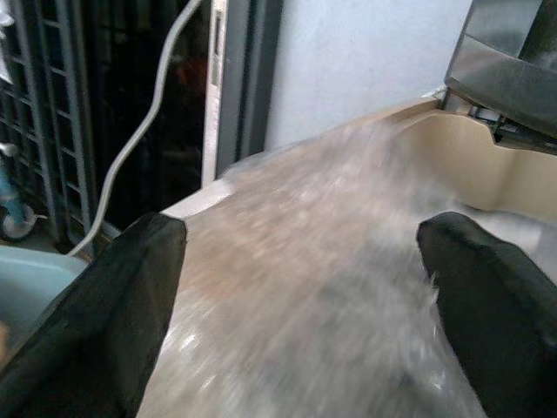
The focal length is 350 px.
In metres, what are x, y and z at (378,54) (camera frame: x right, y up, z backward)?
(0.148, 0.227, -0.539)

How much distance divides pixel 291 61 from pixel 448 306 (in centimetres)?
61.1

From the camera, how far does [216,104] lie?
84.5cm

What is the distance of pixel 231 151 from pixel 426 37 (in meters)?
0.394

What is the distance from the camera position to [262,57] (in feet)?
2.120

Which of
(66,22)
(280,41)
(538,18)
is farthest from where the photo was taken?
(66,22)

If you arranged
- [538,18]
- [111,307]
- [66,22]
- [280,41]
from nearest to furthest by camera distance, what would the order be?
[111,307] → [538,18] → [280,41] → [66,22]

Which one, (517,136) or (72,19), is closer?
(517,136)

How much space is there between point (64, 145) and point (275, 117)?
0.829 meters

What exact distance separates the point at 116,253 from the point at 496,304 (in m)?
0.077

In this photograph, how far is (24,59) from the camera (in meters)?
1.067

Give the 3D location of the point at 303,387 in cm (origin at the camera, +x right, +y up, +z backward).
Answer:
(0.6, -4.6, -8.9)

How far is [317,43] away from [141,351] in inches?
23.93

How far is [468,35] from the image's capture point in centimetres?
34.8

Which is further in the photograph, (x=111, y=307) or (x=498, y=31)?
(x=498, y=31)

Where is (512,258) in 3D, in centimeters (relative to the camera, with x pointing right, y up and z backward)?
(4.6, -1.1, -7.1)

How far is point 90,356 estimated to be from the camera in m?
0.057

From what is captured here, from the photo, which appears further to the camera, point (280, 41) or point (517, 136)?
point (280, 41)

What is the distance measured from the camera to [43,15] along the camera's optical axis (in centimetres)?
101.2

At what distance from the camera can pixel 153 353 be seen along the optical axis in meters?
0.079

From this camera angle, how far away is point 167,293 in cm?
8.7

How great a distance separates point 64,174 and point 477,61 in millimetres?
1258

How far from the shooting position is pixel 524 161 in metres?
0.337
